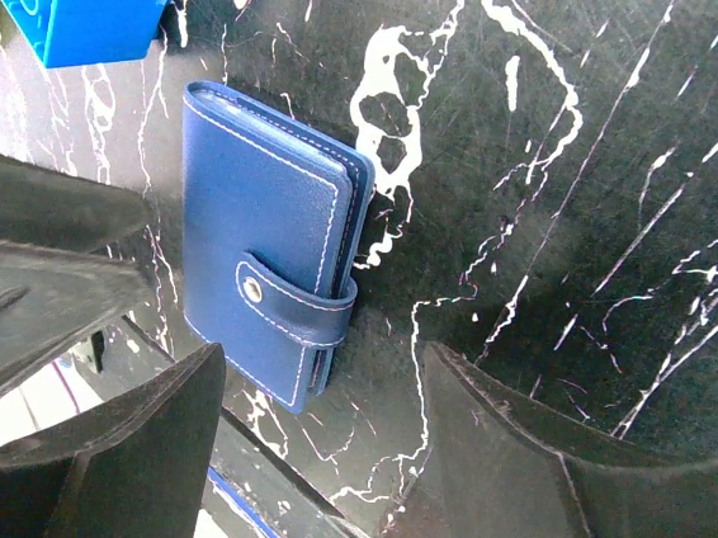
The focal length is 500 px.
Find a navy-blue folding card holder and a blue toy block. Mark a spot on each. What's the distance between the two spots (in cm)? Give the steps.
Navy-blue folding card holder: at (274, 192), depth ~ 15.3 cm
Blue toy block: at (71, 20), depth ~ 15.1 cm
Gap in the image plane ~ 8.1 cm
Depth gap = 15.3 - 15.1 = 0.2 cm
Total distance = sqrt(gap in the image plane**2 + depth gap**2) = sqrt(8.1**2 + 0.2**2) = 8.1 cm
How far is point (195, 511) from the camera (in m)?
0.120
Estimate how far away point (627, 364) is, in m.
0.119
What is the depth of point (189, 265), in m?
0.208
